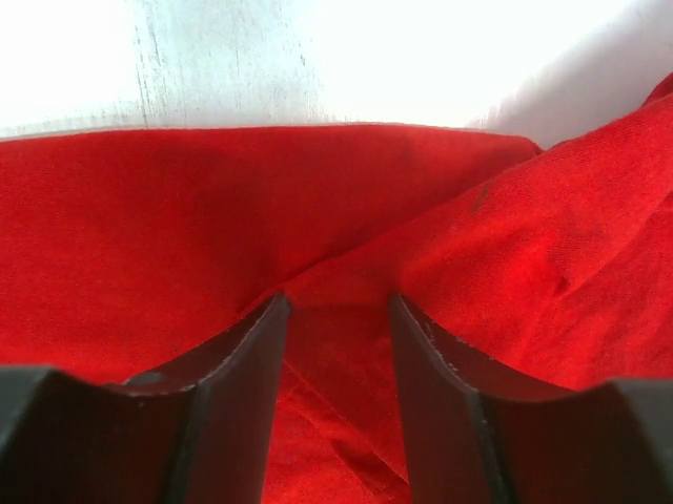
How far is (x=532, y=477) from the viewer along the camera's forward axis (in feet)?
0.160

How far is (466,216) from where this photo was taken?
13.4cm

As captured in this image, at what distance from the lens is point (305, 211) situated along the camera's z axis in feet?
0.459

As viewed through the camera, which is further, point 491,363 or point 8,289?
point 8,289

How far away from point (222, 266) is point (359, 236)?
0.049 m

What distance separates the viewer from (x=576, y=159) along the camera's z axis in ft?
0.416

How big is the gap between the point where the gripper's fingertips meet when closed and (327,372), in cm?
2.7

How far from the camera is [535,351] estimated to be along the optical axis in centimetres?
17.2

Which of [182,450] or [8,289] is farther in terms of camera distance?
[8,289]

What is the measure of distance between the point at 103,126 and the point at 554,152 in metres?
0.144

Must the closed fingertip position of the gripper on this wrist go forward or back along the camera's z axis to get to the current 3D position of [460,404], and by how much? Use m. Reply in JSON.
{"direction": "back", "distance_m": 0.084}

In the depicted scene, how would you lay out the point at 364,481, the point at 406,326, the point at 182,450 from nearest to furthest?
the point at 182,450 → the point at 406,326 → the point at 364,481

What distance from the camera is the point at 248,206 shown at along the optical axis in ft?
0.451

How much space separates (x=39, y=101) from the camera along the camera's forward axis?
12.7 cm

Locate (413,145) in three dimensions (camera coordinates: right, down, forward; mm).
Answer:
(25, -37, 136)

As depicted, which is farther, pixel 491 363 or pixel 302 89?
pixel 302 89

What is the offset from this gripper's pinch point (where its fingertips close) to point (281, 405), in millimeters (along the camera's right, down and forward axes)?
(-21, 41, 13)

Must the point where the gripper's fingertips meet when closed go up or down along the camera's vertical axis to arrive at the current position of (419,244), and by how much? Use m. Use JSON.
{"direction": "up", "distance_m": 0.022}

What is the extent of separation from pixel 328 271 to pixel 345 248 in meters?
0.010

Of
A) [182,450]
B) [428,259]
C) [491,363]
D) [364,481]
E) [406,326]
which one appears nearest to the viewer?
[182,450]

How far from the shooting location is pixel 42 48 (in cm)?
12.2

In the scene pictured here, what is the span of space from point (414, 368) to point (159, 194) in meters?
0.097

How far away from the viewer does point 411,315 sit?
0.119 metres

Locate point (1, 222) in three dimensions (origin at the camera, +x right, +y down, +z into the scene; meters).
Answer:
(-0.110, -0.012, 0.133)

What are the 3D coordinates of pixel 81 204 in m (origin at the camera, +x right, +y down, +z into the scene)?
(-0.084, -0.018, 0.134)

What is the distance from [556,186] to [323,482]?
15.2 cm

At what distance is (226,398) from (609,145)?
13.0 centimetres
